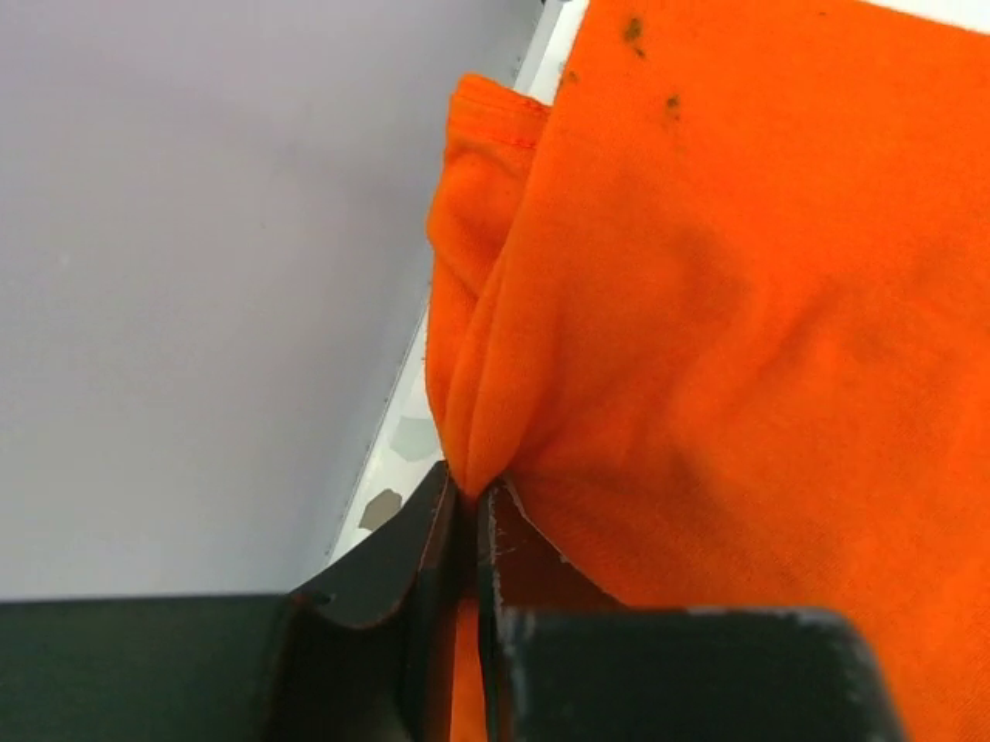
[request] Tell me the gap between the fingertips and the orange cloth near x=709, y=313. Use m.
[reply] 0.067 m.
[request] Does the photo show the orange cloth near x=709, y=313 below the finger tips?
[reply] No.
